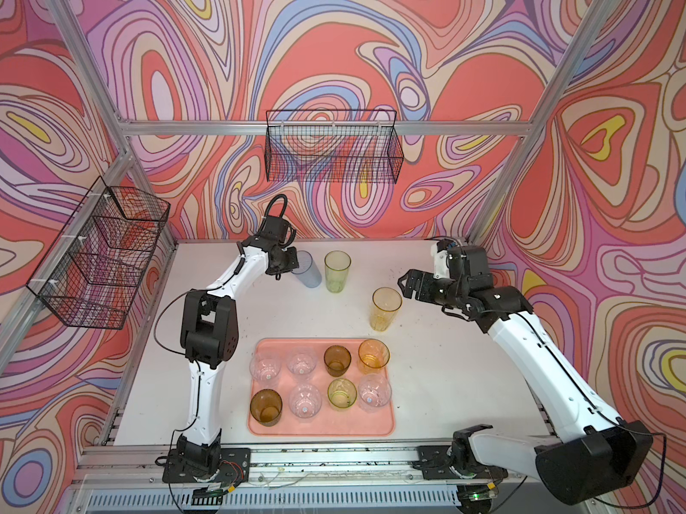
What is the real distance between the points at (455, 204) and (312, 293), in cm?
62.3
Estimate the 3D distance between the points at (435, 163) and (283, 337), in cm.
74.7
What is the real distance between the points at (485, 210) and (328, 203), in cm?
57.5
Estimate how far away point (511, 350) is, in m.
0.497
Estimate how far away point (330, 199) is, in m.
1.140
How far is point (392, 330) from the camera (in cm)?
99.1
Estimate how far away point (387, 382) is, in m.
0.887
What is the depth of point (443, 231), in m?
1.258
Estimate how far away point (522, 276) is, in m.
0.979
